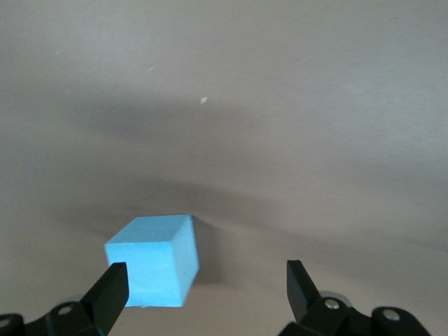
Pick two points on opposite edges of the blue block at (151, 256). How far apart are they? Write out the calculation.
Real size ~ 8.5 cm
Edges: (149, 216), (154, 307)
Apparent size = sqrt((154 - 149)**2 + (307 - 216)**2) = 91 px
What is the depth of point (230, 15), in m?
0.226
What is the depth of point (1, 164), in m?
0.294
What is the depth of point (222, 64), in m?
0.236
